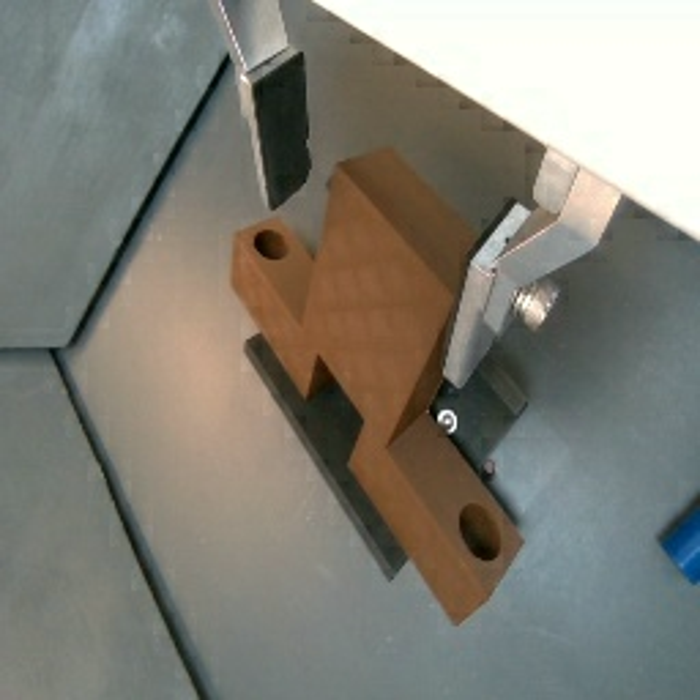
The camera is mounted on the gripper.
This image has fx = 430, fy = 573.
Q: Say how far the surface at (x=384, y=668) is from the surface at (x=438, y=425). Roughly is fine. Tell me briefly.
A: roughly 4 in
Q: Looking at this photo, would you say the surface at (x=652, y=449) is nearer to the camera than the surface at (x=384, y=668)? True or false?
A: true
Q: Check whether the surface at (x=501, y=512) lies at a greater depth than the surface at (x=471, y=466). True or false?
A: false
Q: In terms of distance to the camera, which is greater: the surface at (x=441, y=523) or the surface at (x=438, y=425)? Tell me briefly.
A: The surface at (x=438, y=425) lies farther out.
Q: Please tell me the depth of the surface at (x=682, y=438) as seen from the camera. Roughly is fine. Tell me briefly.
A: Looks like 7 in.
